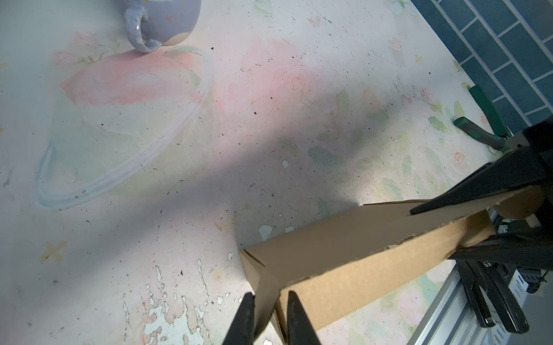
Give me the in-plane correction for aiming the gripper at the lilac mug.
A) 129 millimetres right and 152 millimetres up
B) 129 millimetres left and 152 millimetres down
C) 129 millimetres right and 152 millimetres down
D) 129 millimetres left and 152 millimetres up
D

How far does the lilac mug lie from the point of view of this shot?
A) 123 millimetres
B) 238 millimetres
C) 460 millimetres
B

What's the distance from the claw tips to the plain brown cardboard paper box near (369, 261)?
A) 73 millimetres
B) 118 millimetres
A

